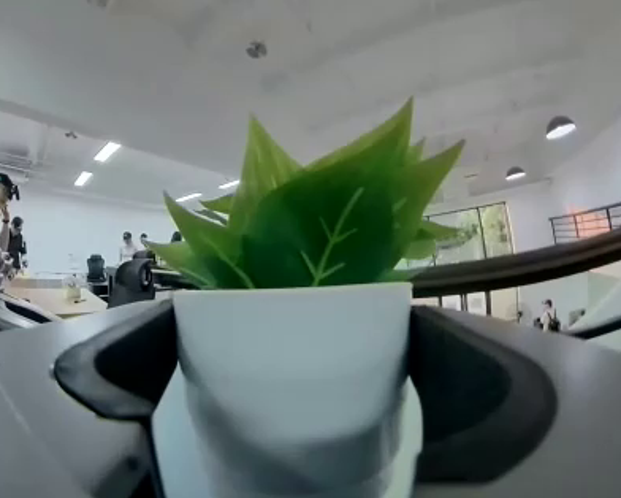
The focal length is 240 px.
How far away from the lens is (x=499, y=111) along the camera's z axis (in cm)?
365.2

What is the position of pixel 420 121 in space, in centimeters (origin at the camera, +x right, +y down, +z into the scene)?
(231.3, -247.8, 419.4)

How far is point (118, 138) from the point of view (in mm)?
1603

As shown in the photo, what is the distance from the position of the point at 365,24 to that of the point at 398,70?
1.056m

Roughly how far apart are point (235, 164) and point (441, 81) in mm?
3580

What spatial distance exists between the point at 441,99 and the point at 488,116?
4.537 ft

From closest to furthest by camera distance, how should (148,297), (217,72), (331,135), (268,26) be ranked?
(148,297)
(268,26)
(217,72)
(331,135)

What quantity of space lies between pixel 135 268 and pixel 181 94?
214.8 centimetres

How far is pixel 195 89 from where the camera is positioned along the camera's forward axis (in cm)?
221.0

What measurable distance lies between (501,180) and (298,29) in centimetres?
611.4

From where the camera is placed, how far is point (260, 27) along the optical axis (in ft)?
6.308

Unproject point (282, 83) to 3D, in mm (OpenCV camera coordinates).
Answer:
(-391, -2474, 3008)

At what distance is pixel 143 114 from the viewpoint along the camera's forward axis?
1.751m

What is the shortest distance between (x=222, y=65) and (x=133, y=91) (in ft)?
4.531

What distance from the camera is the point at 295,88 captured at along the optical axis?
316.9 cm

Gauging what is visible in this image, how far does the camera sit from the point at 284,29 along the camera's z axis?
2.006 m

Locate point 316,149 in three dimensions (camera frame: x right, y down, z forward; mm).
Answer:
(150, -2189, 4999)

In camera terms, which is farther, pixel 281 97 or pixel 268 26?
pixel 281 97

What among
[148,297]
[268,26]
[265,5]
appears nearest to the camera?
[148,297]

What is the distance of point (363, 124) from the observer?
4.345 meters

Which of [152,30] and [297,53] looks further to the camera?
[297,53]

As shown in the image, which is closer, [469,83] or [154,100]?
[154,100]

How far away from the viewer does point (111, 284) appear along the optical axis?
1589 mm
